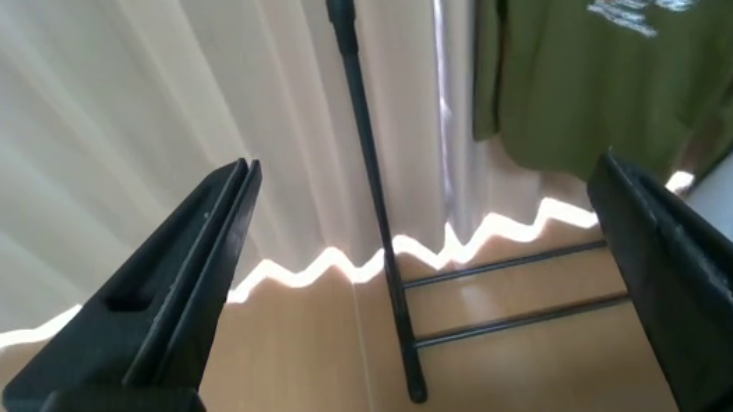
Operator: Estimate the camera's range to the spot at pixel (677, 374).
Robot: approximately 0.112 m
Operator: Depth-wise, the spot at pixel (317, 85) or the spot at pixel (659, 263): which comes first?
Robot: the spot at pixel (659, 263)
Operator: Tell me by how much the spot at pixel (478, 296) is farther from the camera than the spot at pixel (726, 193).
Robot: approximately 0.520 m
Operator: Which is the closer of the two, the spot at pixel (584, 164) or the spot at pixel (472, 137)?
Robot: the spot at pixel (584, 164)
